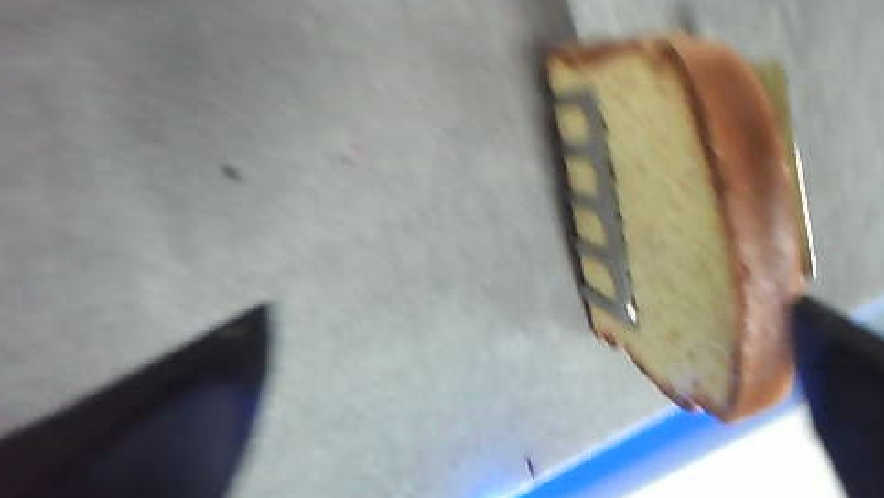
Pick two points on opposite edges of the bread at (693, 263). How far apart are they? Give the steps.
Real size ~ 10.9 cm
Endpoints: (660, 35), (716, 416)
Apparent size = sqrt((716 - 660)**2 + (416 - 35)**2) = 385 px
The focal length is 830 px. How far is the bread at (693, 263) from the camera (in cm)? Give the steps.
Depth = focal length * real size / apparent size = 830 * 10.9 / 385 = 23.5 cm
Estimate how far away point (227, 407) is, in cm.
11.1
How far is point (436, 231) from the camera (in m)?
0.306
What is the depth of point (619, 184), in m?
0.269
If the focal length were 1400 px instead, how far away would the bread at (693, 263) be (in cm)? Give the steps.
Depth = focal length * real size / apparent size = 1400 * 10.9 / 385 = 39.6 cm
